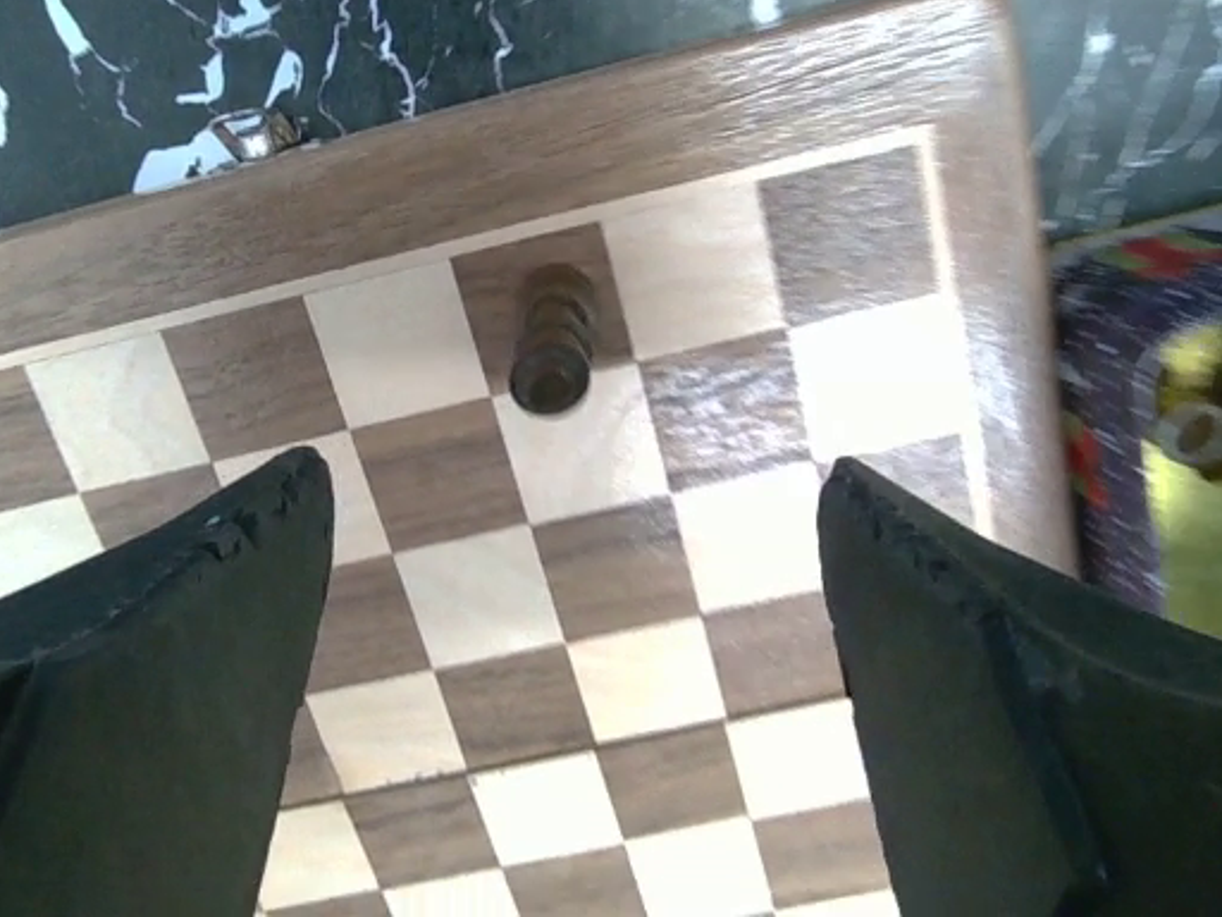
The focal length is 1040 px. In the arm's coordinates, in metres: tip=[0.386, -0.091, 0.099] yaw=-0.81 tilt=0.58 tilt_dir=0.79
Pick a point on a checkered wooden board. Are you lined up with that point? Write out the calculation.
Checkered wooden board: pixel (581, 751)
Spot straight below the gripper: (580, 352)
Gap right in the picture ≈ 0.000 m
Gap up in the picture ≈ -0.097 m
Picture right, in the arm's axes = (cos(yaw), sin(yaw)) = (cos(-0.81), sin(-0.81)) = (0.689, -0.724)
Picture up, in the arm's axes = (-sin(yaw), cos(yaw)) = (0.724, 0.689)
Move = gap right × picture right + gap up × picture up = 0.000 × (0.689, -0.724) + (-0.097) × (0.724, 0.689) = (-0.070, -0.067) m
Target = tip + move = (0.386, -0.091) + (-0.070, -0.067) = (0.316, -0.158) m
Length of the move = √((-0.070)² + (-0.067)²) = 0.097 m
Lined up (within 0.02 m)? 0.097 ≥ 0.02, so no
